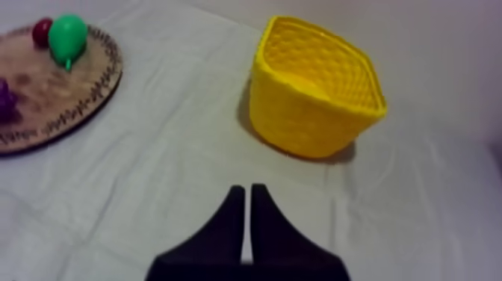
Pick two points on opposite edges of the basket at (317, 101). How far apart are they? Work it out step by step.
Actual span ≈ 15.5 cm
Edges: (253, 64), (372, 123)
Span in pixels = sqrt((372 - 253)^2 + (123 - 64)^2) = 133 px
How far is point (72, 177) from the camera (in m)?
0.257
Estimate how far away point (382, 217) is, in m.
0.356
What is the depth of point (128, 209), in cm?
26.0
